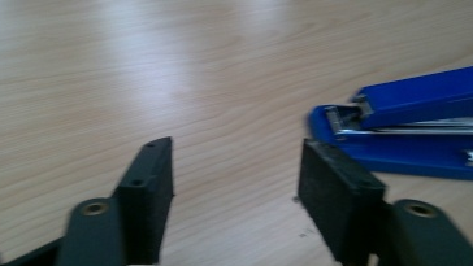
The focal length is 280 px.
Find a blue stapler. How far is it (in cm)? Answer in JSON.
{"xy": [408, 126], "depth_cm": 16.9}
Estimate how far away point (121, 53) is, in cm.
24.5
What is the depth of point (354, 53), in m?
0.269
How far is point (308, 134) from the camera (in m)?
0.193
